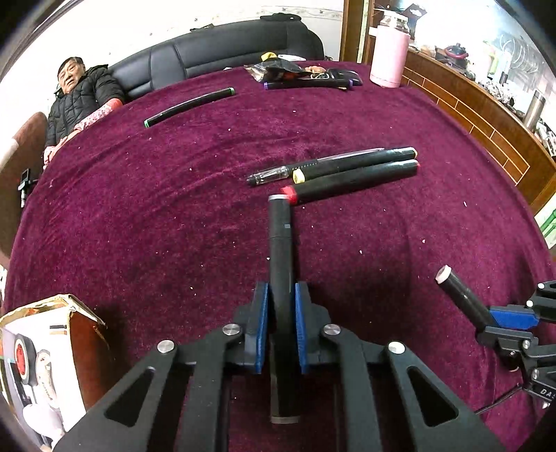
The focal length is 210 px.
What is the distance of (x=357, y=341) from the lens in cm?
6.8

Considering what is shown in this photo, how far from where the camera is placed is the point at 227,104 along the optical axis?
0.262 m

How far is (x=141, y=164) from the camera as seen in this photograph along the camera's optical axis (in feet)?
0.668

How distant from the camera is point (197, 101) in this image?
261 millimetres

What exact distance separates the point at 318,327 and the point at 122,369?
0.142 meters

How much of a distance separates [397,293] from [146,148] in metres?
0.306

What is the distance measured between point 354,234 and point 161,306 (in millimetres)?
149

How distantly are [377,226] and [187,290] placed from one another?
149mm

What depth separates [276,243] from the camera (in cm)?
13.5

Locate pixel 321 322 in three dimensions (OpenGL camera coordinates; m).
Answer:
(0.018, -0.036, -0.083)

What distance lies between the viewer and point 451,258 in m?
0.139

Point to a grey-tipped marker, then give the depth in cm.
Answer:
[280,243], 13.4 cm

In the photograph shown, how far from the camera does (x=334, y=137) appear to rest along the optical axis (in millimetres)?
214

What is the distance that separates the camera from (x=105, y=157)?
22.0cm

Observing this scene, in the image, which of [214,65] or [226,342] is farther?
[214,65]

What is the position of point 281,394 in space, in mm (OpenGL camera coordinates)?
(2, -84, -92)

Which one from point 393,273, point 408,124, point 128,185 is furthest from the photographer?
point 408,124

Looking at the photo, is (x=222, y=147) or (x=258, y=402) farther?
(x=222, y=147)
